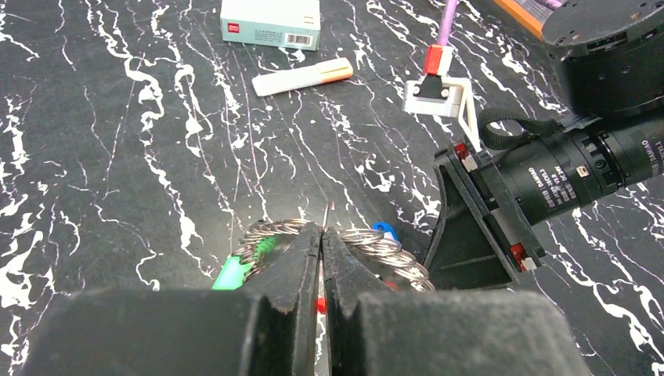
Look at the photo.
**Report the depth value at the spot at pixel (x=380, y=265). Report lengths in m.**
0.155 m.

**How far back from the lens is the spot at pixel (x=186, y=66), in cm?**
Somewhere near 36.9 cm.

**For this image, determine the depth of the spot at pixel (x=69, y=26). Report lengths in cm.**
Close to 36.4 cm.

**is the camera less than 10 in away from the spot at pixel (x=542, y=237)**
nope

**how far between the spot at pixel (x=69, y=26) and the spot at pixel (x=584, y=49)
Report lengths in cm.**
46.7 cm or so.

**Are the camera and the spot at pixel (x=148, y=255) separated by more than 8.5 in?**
yep

